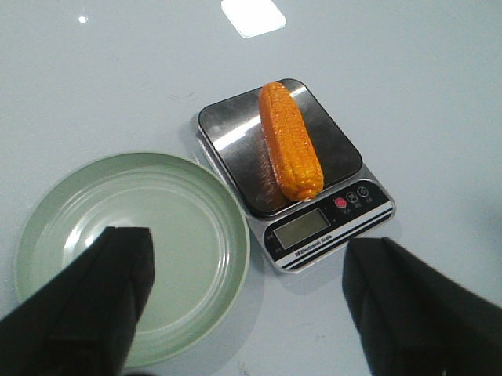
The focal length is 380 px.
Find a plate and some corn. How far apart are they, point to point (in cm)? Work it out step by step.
Plate: at (161, 192), depth ≈ 38.7 cm
Corn: at (292, 152), depth ≈ 34.4 cm
Gap in the image plane ≈ 13.3 cm
Depth gap = 38.7 − 34.4 = 4.3 cm
Total distance = √(gap in the image plane² + depth gap²) = √(13.3² + 4.3²) = 14.0 cm
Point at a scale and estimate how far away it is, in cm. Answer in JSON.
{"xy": [296, 234], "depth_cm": 36.2}
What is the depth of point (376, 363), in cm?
8.2
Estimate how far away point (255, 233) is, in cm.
35.8
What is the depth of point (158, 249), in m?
0.357
